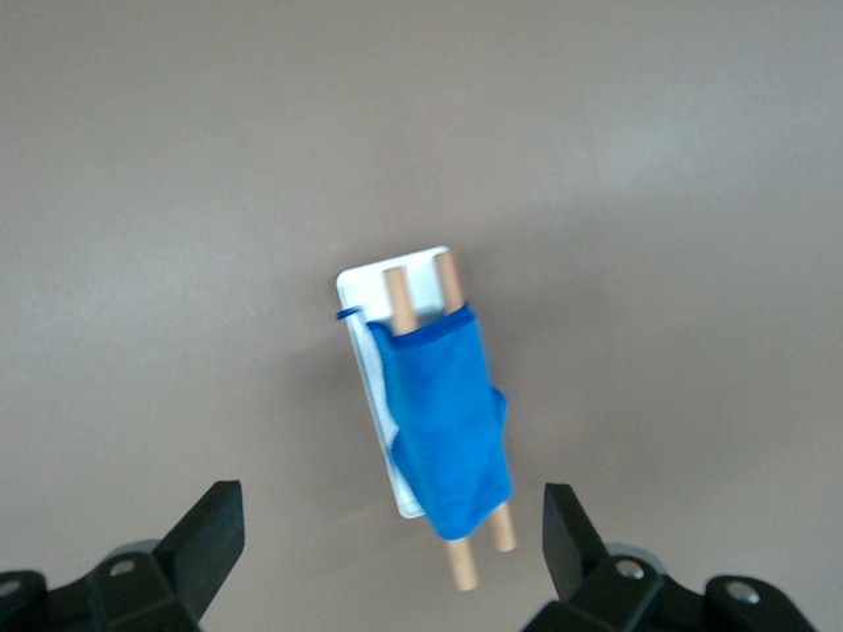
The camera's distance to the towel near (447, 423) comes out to thirty-six centimetres.
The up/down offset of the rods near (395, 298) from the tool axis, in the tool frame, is six centimetres up.
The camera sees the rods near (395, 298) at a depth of thirty-four centimetres.
